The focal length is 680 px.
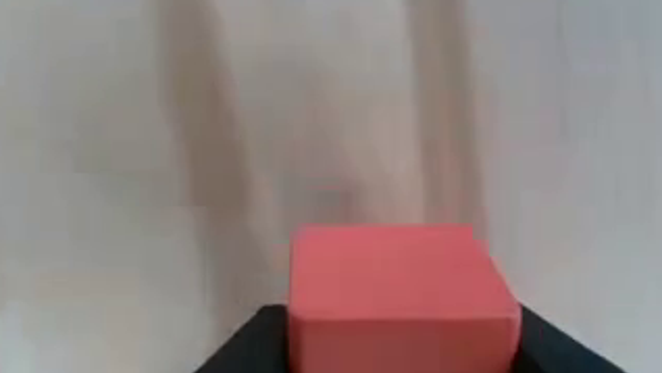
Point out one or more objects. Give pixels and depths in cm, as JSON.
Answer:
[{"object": "red-orange cube", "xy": [400, 309], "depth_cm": 8.2}]

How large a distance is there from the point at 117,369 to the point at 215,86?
68mm

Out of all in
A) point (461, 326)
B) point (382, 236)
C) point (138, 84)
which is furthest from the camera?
point (138, 84)

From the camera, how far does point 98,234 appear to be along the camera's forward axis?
136mm

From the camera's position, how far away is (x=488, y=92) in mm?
118

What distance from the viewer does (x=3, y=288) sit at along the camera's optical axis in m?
0.143

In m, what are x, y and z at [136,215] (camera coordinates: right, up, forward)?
(-0.039, -0.006, 0.134)

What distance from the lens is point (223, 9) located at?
11.9 cm

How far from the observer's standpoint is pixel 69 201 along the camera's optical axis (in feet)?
0.440

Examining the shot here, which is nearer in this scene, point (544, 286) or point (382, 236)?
point (382, 236)

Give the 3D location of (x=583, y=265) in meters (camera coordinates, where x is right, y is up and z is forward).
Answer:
(0.047, -0.015, 0.126)

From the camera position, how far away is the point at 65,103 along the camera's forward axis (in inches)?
5.02

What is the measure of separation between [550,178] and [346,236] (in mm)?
42

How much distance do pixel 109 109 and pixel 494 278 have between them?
78mm

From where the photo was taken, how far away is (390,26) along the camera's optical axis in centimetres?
11.6

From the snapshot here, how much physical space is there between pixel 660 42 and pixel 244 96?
7.1 centimetres

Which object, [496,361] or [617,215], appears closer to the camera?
[496,361]

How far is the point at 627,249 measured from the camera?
0.124 m
